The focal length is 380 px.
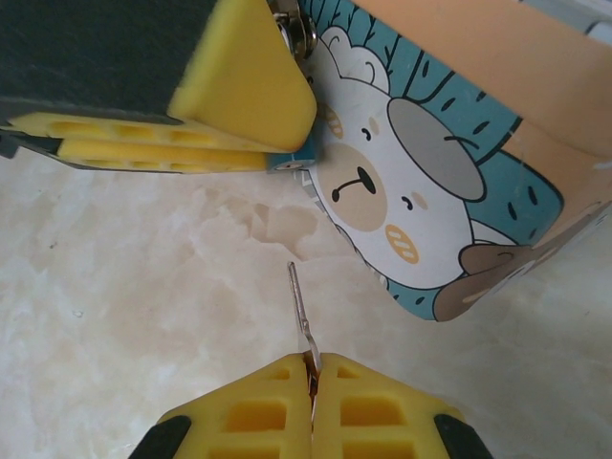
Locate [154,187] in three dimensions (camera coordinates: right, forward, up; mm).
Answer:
(-97, 241, 29)

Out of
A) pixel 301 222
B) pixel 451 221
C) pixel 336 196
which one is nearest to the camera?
pixel 451 221

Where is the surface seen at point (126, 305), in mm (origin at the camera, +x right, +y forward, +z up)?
(-100, 208, -40)

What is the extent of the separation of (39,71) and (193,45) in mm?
26

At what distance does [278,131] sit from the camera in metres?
0.091

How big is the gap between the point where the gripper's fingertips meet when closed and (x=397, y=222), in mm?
45

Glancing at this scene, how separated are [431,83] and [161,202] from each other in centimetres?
19.7

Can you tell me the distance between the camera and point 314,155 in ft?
0.352

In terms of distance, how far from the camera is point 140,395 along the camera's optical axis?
0.604 feet

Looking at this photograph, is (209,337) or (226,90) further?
(209,337)

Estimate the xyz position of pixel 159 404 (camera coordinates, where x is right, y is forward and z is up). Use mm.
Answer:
(-71, 180, -83)

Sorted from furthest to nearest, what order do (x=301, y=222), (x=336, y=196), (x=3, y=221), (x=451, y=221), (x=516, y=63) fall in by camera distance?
(x=3, y=221)
(x=301, y=222)
(x=336, y=196)
(x=451, y=221)
(x=516, y=63)

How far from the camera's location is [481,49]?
6.6cm

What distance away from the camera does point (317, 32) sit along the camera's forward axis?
103 mm

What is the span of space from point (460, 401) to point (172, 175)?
203 mm

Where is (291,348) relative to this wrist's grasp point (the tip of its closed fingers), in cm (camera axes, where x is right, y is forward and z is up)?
(-0.8, 8.3, -1.8)

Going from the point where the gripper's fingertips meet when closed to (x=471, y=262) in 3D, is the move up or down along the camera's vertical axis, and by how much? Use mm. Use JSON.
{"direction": "up", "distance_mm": 29}

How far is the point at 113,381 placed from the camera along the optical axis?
7.52 inches

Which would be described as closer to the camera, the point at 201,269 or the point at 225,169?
the point at 225,169

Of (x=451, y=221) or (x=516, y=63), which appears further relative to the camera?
(x=451, y=221)

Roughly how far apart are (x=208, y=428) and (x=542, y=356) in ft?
0.470

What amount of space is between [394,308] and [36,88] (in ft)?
0.497

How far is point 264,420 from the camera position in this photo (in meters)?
0.073

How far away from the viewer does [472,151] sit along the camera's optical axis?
0.074 meters

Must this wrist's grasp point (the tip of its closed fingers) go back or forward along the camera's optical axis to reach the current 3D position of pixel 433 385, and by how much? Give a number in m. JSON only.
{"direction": "forward", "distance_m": 0.062}

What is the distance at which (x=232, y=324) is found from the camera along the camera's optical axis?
0.617 feet
